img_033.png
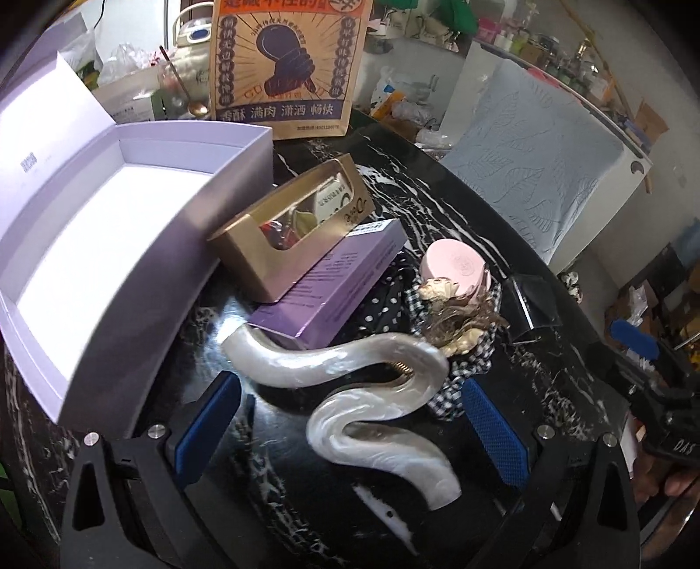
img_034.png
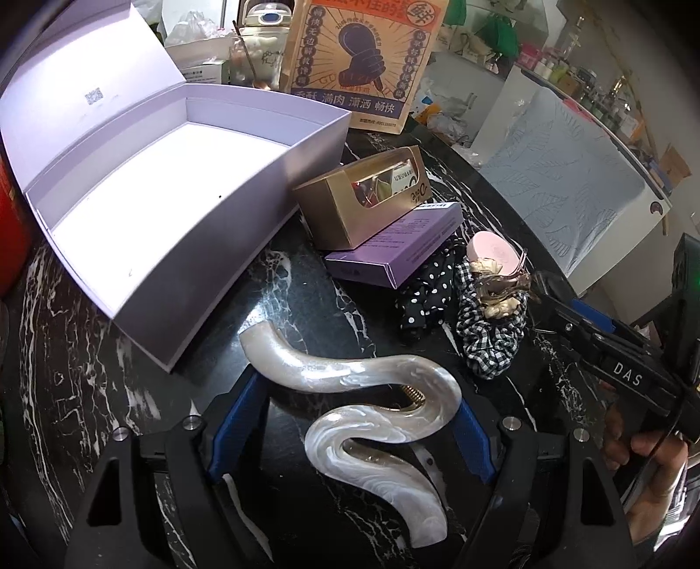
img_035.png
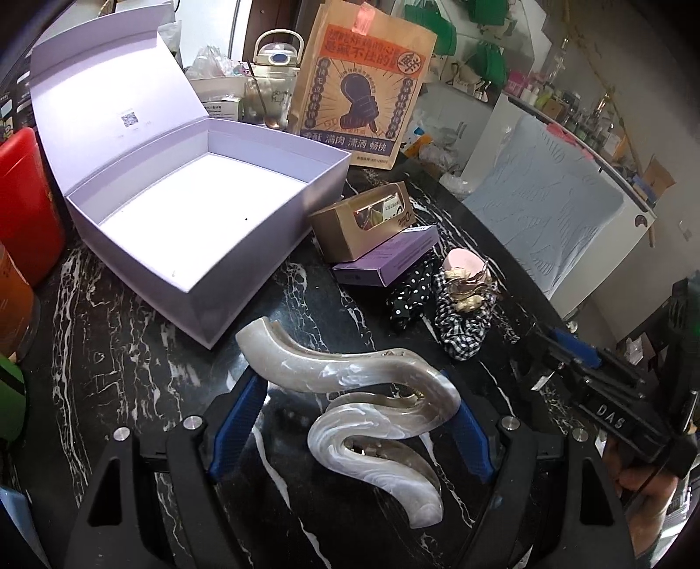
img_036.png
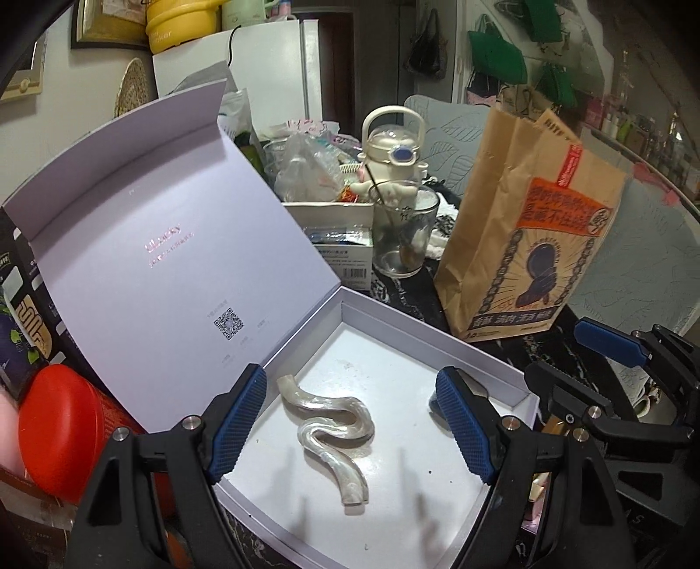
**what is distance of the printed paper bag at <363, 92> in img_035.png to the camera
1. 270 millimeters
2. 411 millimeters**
1. 270 millimeters

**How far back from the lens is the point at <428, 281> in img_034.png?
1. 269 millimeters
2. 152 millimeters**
2. 152 millimeters

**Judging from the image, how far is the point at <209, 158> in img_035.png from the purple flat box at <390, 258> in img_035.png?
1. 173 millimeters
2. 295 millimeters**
2. 295 millimeters

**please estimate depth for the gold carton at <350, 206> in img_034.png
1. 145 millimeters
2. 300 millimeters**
1. 145 millimeters

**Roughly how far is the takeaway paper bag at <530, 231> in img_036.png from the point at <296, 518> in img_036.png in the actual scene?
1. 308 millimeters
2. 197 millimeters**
1. 308 millimeters

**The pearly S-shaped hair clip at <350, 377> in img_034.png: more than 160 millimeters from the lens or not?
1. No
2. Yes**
1. No

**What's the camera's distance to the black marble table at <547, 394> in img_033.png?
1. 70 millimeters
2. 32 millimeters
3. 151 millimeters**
3. 151 millimeters

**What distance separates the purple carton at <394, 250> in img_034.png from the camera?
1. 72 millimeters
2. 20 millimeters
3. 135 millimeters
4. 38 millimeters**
3. 135 millimeters

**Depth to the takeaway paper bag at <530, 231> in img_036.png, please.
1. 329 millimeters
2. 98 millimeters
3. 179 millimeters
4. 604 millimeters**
3. 179 millimeters

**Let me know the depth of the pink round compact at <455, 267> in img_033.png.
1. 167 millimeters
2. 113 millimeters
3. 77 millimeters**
1. 167 millimeters

